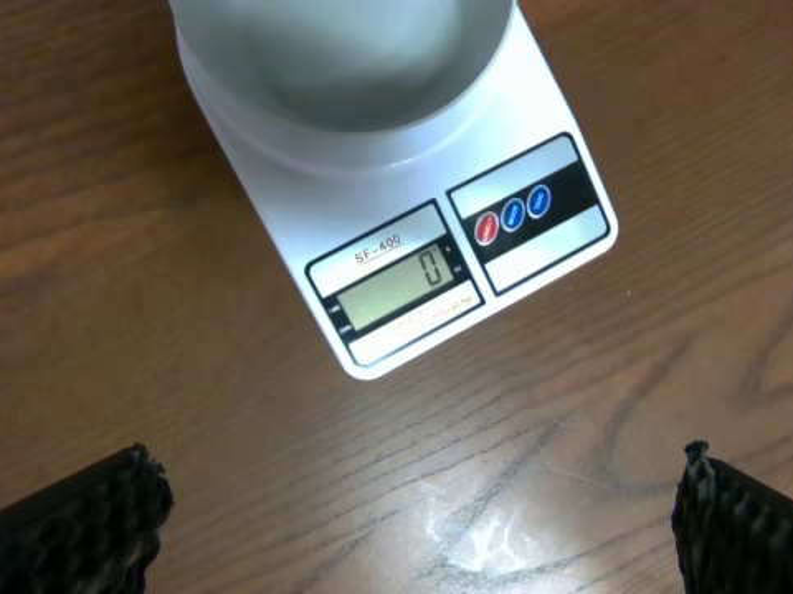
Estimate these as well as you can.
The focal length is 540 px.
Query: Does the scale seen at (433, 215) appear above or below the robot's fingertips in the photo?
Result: Above
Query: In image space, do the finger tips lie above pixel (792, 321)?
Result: No
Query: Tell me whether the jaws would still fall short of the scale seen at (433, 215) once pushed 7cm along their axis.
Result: Yes
